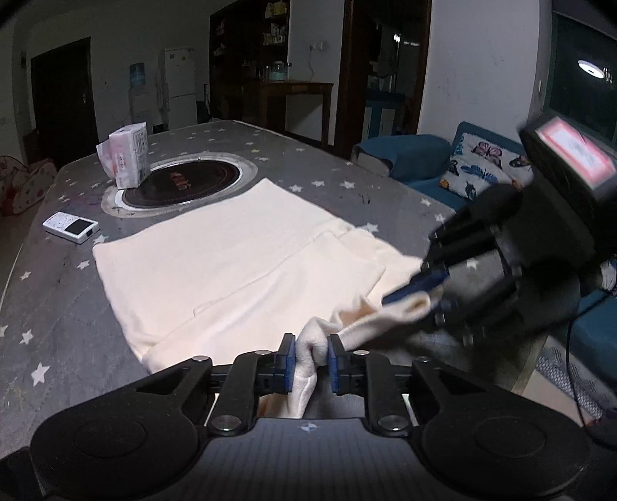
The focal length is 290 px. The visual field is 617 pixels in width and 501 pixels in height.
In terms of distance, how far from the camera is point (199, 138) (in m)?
0.77

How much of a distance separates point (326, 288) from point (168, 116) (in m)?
4.62

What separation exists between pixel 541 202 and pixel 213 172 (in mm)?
542

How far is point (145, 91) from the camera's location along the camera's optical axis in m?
3.29

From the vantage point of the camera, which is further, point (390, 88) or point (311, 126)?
point (390, 88)

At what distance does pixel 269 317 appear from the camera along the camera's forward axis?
0.23 m

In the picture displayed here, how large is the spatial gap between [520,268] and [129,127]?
64.9 centimetres

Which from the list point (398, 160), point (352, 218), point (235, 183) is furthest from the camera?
point (398, 160)

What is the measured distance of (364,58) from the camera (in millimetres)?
2087

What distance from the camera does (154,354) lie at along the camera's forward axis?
0.18 metres

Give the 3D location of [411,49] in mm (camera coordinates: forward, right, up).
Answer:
(2786, 1346, 2947)

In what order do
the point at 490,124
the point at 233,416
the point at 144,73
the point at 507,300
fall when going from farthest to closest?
the point at 144,73
the point at 490,124
the point at 507,300
the point at 233,416

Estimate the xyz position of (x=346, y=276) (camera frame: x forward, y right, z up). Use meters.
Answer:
(0.268, 0.034, -0.004)

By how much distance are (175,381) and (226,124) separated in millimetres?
1068

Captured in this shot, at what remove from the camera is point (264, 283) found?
25.0cm

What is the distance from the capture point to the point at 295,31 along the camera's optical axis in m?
2.23

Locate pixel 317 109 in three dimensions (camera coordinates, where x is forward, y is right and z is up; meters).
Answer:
(2.542, 0.068, 1.621)

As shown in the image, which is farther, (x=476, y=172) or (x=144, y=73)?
(x=144, y=73)

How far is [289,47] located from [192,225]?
123.40 inches

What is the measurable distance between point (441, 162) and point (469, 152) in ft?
0.61

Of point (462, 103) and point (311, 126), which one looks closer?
point (462, 103)

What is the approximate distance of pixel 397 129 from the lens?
321.0 cm

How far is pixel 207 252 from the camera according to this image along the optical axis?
0.31 meters
